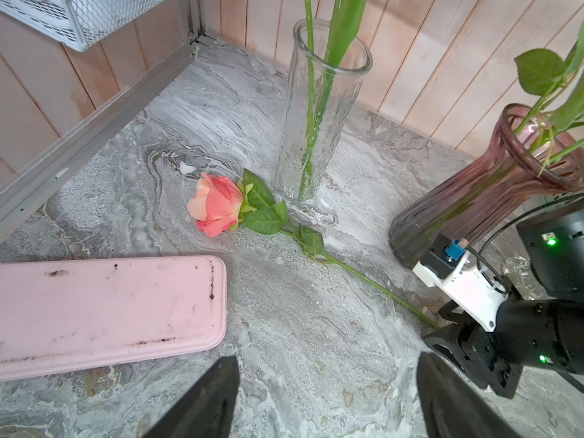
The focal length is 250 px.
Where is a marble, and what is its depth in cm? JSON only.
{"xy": [325, 343], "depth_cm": 29.3}
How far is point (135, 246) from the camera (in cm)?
28.2
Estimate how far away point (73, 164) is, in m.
0.303
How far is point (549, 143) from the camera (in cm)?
21.1
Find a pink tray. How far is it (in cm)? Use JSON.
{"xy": [71, 314], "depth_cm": 21.4}
